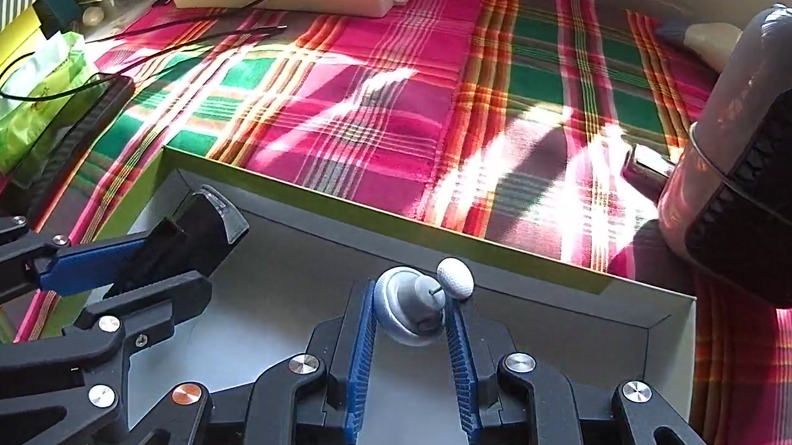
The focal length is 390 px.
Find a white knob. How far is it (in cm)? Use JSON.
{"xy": [456, 280], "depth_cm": 10.4}
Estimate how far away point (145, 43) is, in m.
0.299
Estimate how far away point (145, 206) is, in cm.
15.5
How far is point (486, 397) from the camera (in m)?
0.071
